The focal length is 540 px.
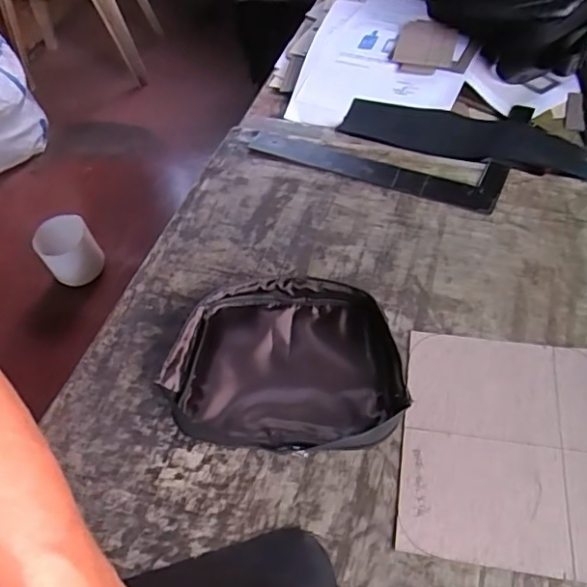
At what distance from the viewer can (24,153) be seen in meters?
2.099

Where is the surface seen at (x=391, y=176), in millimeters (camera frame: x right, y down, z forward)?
(117, -140, 648)

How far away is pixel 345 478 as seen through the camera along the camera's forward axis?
1.426ft

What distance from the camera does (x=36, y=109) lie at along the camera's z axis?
217.6 centimetres

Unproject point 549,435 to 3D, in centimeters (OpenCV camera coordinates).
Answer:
(20.9, 11.6, 43.9)

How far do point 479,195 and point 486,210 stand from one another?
0.024 metres

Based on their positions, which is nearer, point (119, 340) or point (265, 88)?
point (119, 340)

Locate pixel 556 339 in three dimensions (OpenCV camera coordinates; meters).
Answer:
(0.241, 0.042, 0.493)

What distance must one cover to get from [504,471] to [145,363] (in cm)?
32.9

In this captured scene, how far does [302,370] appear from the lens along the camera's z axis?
1.617ft

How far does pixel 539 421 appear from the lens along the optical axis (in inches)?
17.57

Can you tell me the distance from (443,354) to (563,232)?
0.205 metres

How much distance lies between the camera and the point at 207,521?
42.6 cm

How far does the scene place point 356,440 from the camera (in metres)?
0.428

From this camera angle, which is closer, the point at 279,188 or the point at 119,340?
the point at 119,340

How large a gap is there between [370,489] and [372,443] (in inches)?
1.37

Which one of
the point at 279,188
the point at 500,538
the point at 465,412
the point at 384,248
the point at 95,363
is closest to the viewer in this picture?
the point at 500,538

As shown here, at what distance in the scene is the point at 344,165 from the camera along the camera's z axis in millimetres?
662

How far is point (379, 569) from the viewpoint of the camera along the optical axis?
0.395 m

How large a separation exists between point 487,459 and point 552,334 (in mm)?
142

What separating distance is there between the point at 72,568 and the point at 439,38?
0.831 meters

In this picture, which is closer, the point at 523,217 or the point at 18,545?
the point at 18,545

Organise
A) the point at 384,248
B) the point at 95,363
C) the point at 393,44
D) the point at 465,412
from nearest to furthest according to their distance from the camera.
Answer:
the point at 465,412 → the point at 95,363 → the point at 384,248 → the point at 393,44
